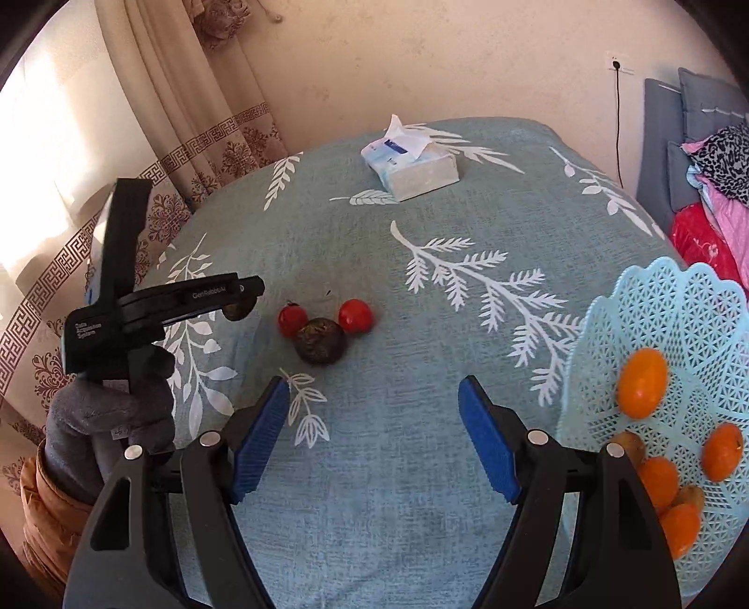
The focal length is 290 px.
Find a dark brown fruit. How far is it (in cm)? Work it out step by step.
Location: (321, 339)
Opposite edges: (303, 360), (338, 325)
Size in the image = √((338 - 303)² + (360 - 325)²) = 49 px
Physical size ≈ 3.8 cm
Distance from the camera = focal length · physical size / size in the image = 290 · 3.8 / 49 = 22.5 cm
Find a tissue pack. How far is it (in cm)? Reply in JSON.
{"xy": [412, 166], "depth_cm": 30.5}
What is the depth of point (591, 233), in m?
0.218
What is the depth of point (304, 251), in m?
0.320
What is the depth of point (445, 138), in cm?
41.6
